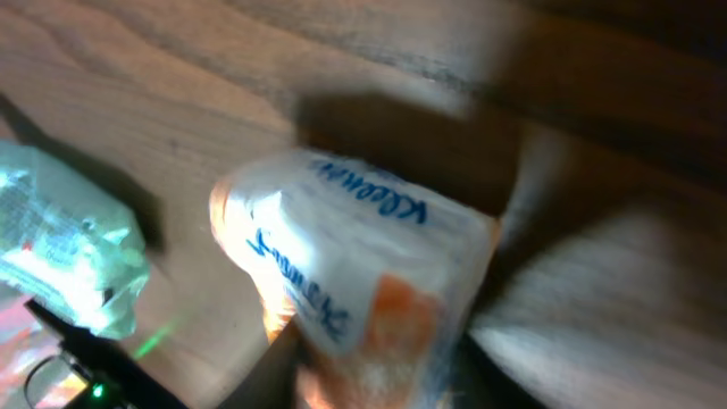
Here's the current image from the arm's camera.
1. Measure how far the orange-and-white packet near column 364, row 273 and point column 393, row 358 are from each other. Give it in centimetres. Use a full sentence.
A straight line from the orange-and-white packet near column 364, row 273 to point column 393, row 358 would be 1.6 cm long.
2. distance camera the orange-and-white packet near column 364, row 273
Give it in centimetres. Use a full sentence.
Relative to the camera, the orange-and-white packet near column 364, row 273 sits at a depth of 6.3 cm.
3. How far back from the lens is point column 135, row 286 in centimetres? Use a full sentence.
Looking through the camera, point column 135, row 286 is about 16.7 cm away.
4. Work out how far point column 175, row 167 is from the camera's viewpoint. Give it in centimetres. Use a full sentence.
The depth of point column 175, row 167 is 12.5 cm.
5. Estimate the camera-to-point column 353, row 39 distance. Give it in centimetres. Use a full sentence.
Measured from the camera, point column 353, row 39 is 6.7 cm away.
